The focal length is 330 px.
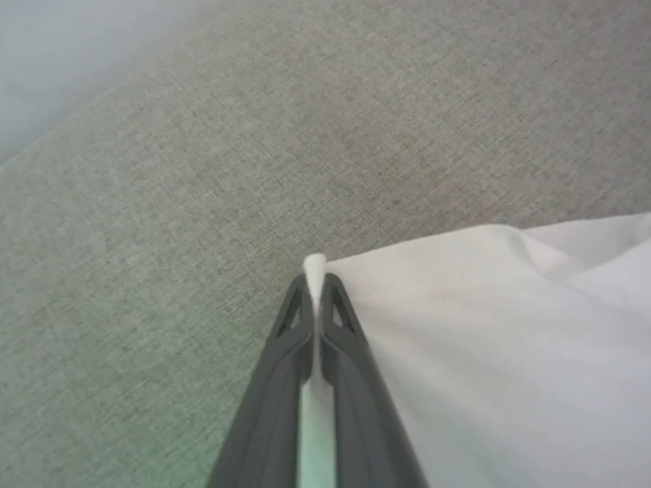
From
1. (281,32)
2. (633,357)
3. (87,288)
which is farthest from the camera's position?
(281,32)

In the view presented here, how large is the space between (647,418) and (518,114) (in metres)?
0.099

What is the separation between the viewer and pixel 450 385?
0.093 m

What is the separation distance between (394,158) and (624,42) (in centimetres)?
10.3

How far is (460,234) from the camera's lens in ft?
0.344

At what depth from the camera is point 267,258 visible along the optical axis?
0.357ft

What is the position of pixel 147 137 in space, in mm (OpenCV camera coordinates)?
(-67, -40, 125)

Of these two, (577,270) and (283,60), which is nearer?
(577,270)

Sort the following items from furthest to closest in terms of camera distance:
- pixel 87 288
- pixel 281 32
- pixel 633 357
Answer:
pixel 281 32 → pixel 87 288 → pixel 633 357

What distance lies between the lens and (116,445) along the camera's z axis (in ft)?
0.325

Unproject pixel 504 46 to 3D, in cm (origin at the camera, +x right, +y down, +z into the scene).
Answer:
(6.7, -7.5, 12.1)

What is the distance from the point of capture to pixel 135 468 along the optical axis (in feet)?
0.319

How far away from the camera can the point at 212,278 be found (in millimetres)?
109

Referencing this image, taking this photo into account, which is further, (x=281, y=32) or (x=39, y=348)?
(x=281, y=32)

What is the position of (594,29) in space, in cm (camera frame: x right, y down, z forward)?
(10.4, -8.3, 12.1)

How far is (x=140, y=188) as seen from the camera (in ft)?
0.390

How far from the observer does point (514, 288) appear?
0.097 meters

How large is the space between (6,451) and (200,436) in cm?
6.5

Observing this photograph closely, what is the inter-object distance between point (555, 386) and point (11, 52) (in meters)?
0.317

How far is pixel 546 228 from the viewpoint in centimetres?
10.3

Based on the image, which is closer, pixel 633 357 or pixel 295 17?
pixel 633 357

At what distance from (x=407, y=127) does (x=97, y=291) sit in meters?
0.119
